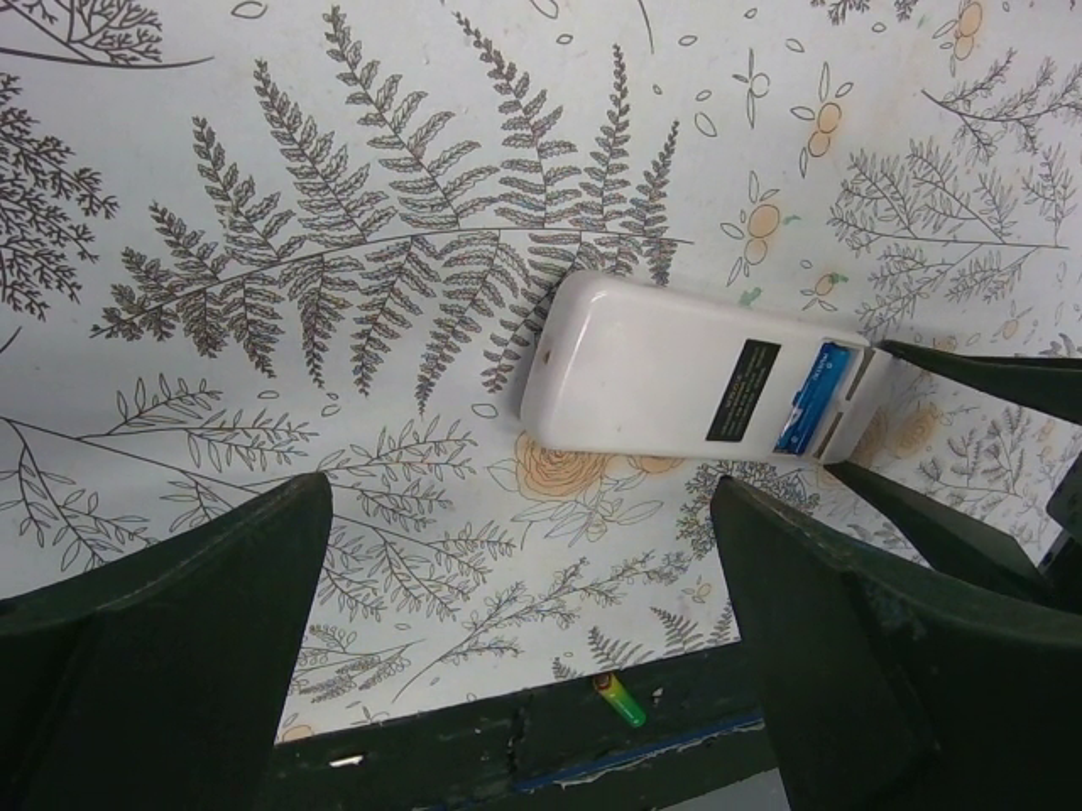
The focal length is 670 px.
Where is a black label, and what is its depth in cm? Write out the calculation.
Position in the image: (746, 387)
Edge pixels: (723, 439), (764, 342)
Size in pixels = √((764 - 723)² + (439 - 342)²) = 105 px
Physical size ≈ 3.5 cm
Distance = focal length × physical size / size in pixels = 670 × 3.5 / 105 = 22.3 cm
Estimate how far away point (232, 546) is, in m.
0.101
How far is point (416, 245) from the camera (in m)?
0.172
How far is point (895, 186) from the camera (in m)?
0.234
